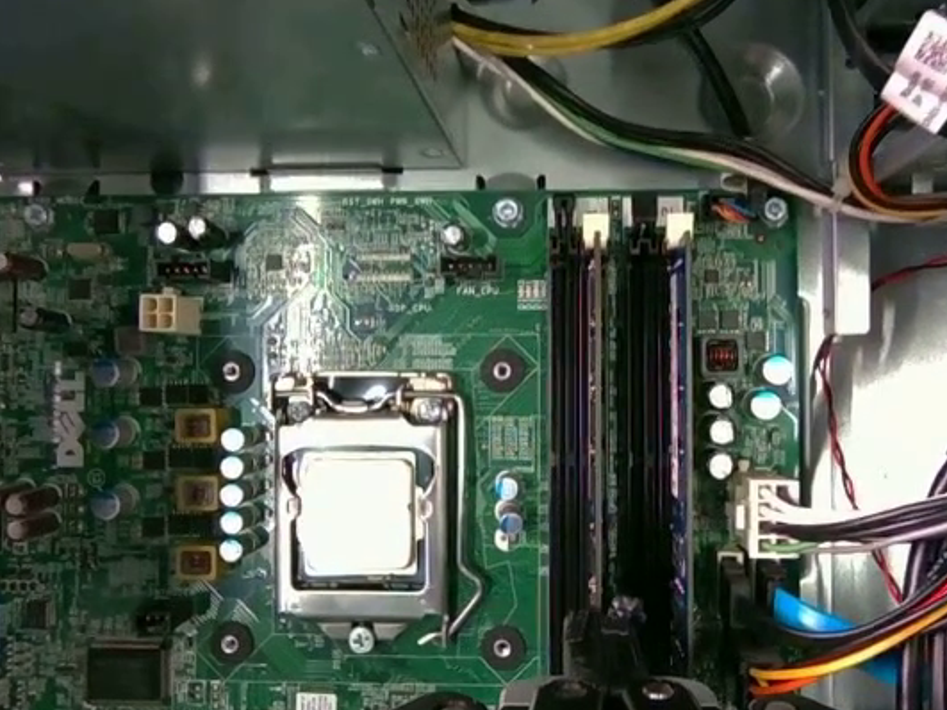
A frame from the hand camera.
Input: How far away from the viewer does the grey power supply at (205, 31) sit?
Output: Its depth is about 12.1 centimetres.
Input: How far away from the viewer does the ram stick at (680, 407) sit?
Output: Its depth is about 17.5 centimetres.
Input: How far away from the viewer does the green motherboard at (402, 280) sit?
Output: Its depth is about 19.5 centimetres.
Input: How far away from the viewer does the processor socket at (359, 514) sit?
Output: Its depth is about 18.8 centimetres.
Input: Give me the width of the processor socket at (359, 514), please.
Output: I'd say 4.6 centimetres.
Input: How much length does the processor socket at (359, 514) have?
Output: Somewhere around 6.6 centimetres.
